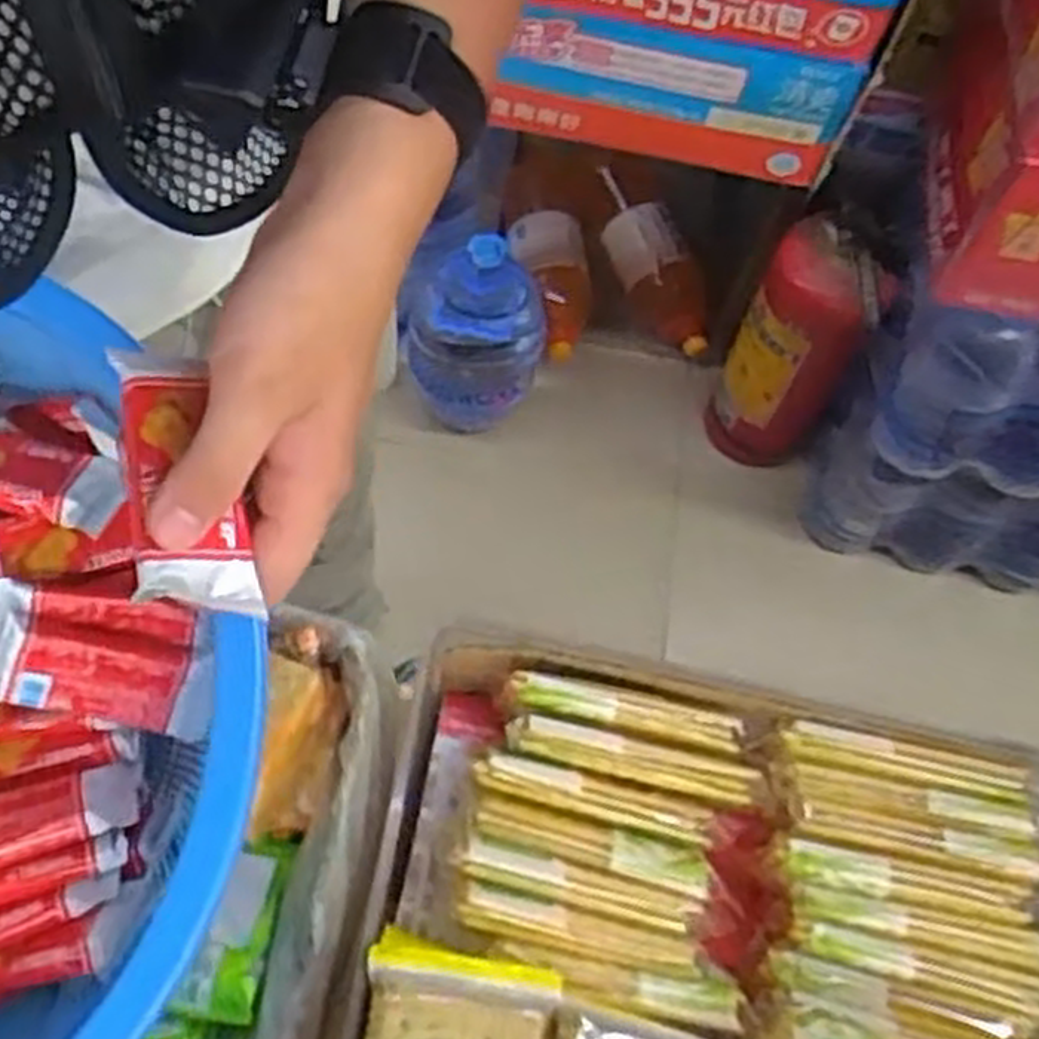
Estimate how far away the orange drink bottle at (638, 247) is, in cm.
156.4
